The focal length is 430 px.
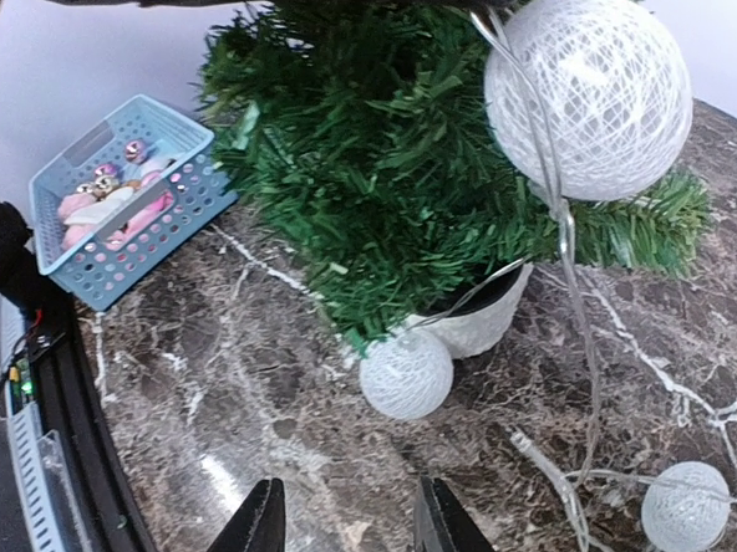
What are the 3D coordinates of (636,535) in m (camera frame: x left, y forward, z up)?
(-0.154, 0.177, -0.145)

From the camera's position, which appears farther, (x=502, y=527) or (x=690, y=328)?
(x=690, y=328)

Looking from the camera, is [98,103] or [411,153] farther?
[98,103]

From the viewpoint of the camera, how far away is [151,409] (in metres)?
0.30

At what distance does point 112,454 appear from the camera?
0.28 metres

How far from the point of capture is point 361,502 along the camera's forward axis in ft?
0.75

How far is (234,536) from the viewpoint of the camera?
6.5 centimetres

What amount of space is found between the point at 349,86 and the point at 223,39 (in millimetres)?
46

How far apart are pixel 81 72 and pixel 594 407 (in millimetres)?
712

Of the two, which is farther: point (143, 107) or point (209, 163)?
point (143, 107)

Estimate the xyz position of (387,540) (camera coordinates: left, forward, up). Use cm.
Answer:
(-1.3, 21.1, -15.1)

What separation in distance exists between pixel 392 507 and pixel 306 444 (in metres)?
0.07

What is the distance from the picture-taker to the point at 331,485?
23.8 centimetres

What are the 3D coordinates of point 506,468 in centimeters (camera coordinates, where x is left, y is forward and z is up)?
(-8.1, 22.3, -11.1)

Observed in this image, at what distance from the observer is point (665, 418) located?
21.2cm

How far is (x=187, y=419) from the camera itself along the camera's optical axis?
11.23 inches

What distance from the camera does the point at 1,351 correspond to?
37.8 cm

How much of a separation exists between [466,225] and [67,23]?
2.031 feet

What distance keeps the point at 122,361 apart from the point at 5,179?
422 mm

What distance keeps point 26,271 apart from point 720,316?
2.121 feet

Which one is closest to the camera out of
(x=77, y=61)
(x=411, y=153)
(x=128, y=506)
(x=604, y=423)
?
(x=411, y=153)

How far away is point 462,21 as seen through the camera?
93 millimetres

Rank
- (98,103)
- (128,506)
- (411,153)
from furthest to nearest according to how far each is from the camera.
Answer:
(98,103), (128,506), (411,153)
